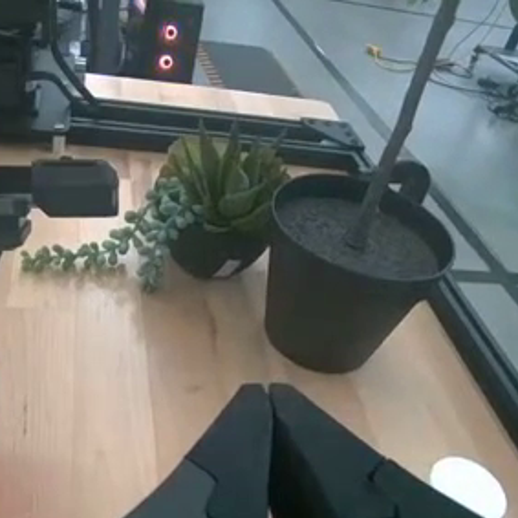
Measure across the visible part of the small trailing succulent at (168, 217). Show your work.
Real size ≈ 16.8 cm
Edge pixels: (84, 270), (276, 152)
Size in the image = sqrt((276 - 84)^2 + (270 - 152)^2) = 225 px
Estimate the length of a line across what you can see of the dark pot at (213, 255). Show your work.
Real size ≈ 6.7 cm
Edge pixels: (169, 246), (255, 261)
Size in the image = sqrt((255 - 169)^2 + (261 - 246)^2) = 87 px
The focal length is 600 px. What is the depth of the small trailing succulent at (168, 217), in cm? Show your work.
Distance from the camera = focal length * real size / size in the image = 600 * 16.8 / 225 = 44.8 cm
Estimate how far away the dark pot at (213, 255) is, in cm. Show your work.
Distance from the camera = focal length * real size / size in the image = 600 * 6.7 / 87 = 46.2 cm
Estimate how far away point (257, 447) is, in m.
0.081
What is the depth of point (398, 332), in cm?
46.3
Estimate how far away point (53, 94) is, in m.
0.608
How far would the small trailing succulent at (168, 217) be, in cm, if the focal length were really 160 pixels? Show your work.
Distance from the camera = focal length * real size / size in the image = 160 * 16.8 / 225 = 11.9 cm
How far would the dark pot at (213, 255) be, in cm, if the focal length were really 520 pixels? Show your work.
Distance from the camera = focal length * real size / size in the image = 520 * 6.7 / 87 = 40.0 cm
